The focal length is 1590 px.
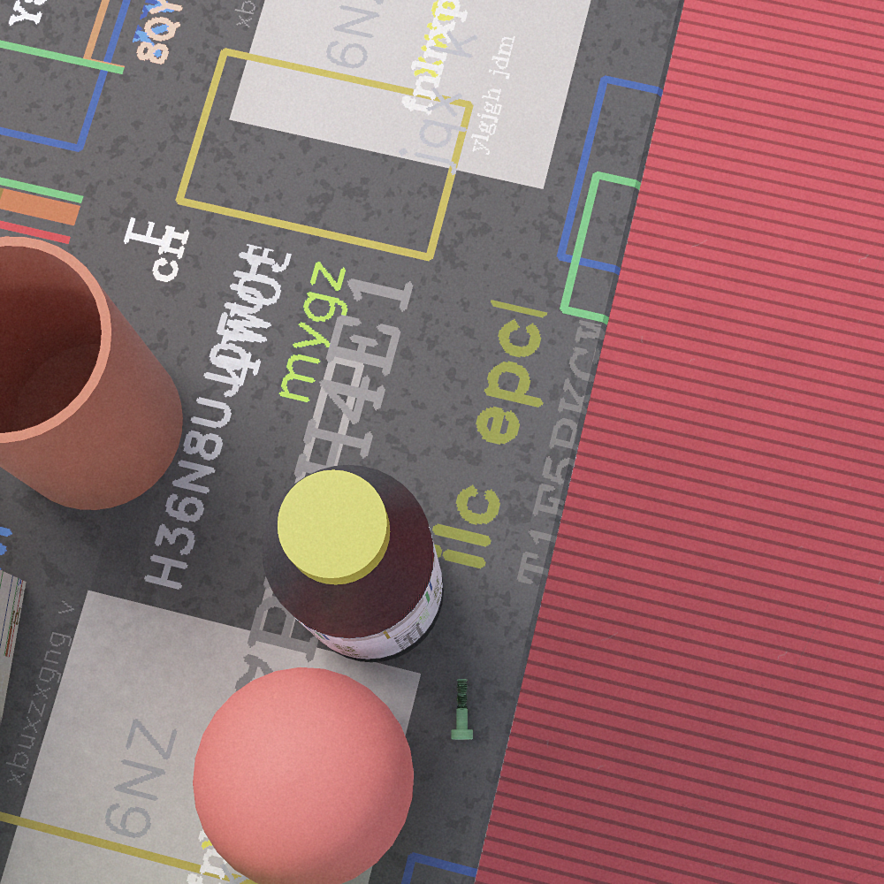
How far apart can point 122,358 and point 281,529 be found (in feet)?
0.313

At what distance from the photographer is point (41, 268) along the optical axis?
507 mm

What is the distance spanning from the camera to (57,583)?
57.5cm

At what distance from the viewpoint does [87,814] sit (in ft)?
1.825

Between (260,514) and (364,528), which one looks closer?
(364,528)

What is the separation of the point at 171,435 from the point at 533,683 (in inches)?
37.22

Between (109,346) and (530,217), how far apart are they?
0.620 feet

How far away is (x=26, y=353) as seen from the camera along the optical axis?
0.572 meters

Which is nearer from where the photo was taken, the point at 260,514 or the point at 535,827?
the point at 260,514

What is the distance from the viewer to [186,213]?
23.82 inches

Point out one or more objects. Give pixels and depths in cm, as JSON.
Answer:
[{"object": "bottle", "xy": [354, 562], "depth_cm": 43.1}, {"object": "bolt", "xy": [461, 713], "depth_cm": 55.4}]

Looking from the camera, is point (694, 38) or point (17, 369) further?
point (694, 38)

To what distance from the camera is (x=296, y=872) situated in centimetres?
49.4

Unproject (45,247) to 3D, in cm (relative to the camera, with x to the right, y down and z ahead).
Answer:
(-12.1, -6.0, 48.7)

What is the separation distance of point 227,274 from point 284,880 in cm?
22.7

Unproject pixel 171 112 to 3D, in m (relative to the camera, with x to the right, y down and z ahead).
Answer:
(-0.105, -0.127, 0.615)

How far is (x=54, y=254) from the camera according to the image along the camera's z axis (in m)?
0.486

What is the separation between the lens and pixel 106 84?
61.8cm
